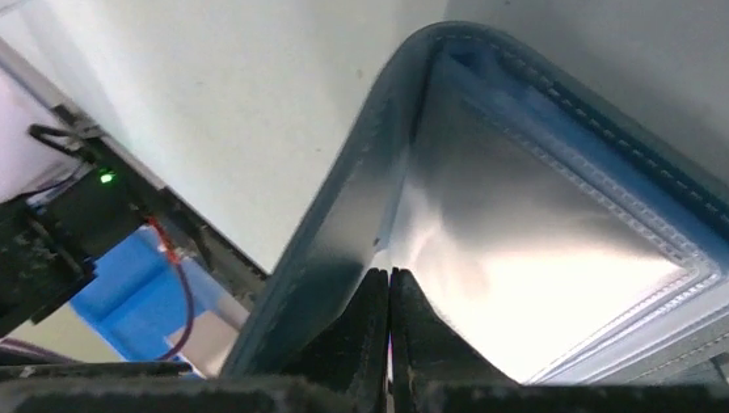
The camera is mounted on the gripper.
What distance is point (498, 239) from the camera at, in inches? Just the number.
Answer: 5
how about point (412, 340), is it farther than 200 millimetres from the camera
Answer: Nope
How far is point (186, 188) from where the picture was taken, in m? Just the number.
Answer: 0.38
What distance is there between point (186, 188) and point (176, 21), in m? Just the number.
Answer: 0.19
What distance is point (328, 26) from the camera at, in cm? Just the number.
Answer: 14
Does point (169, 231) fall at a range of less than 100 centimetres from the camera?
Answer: Yep
